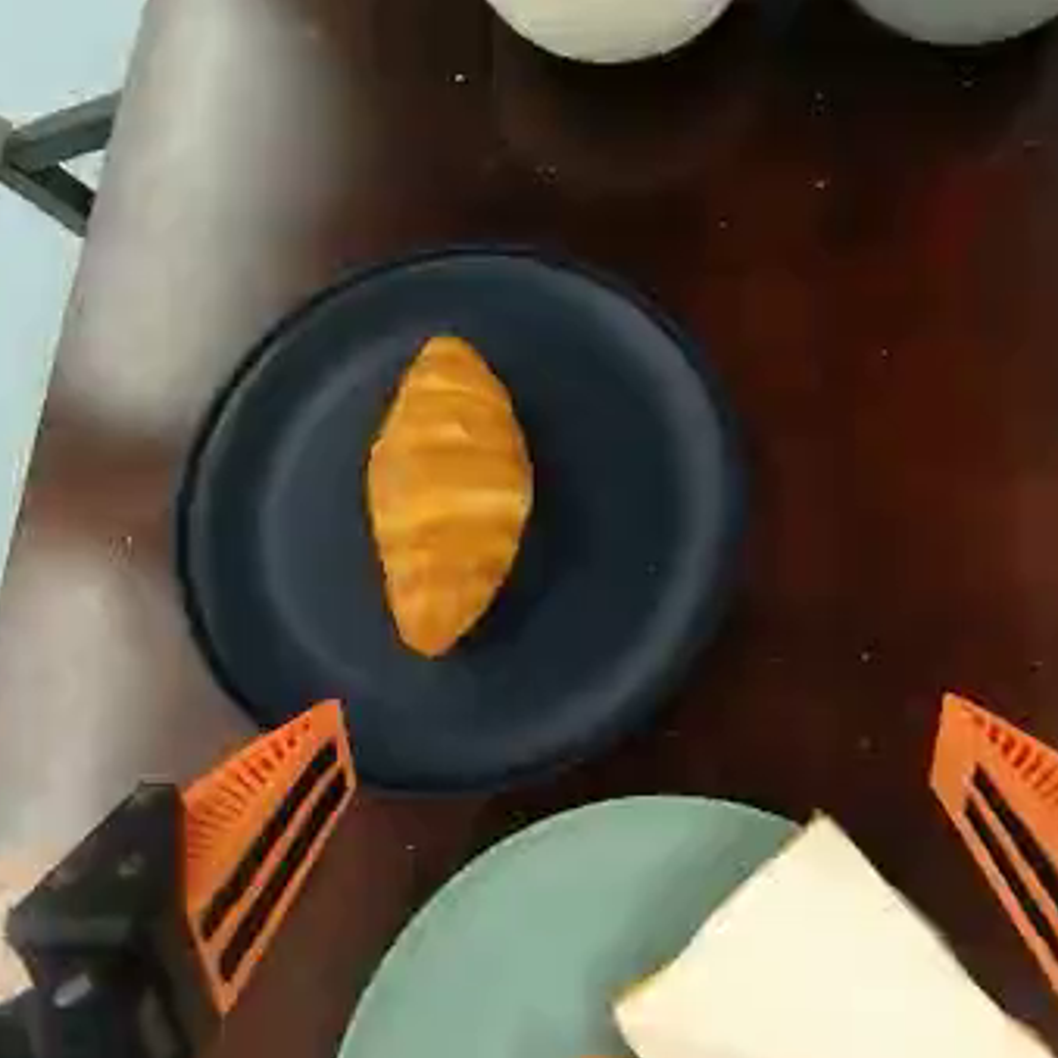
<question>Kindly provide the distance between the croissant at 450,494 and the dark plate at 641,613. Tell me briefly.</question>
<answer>Looks like 9.5 cm.</answer>
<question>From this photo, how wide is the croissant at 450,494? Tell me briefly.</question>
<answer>6.8 cm</answer>
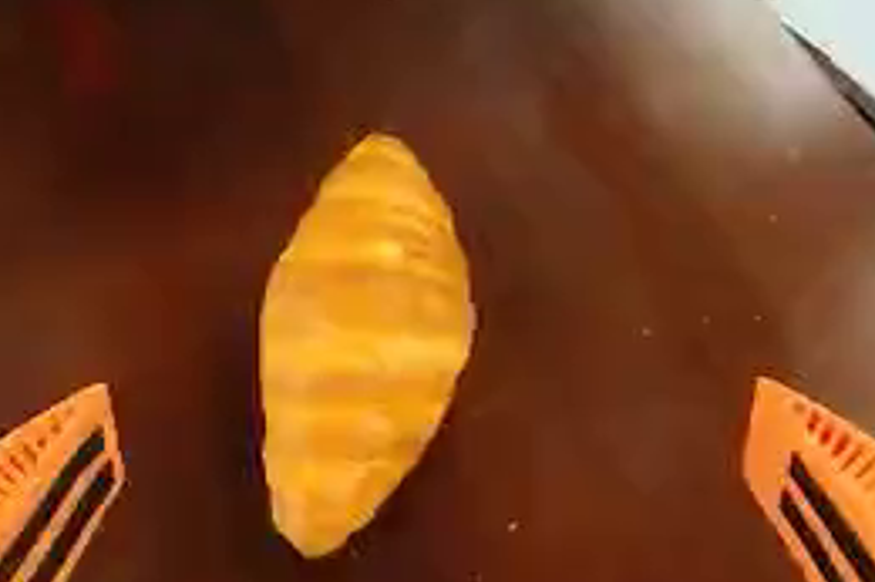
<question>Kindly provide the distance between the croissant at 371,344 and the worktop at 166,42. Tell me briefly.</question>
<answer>Looks like 19.2 cm.</answer>
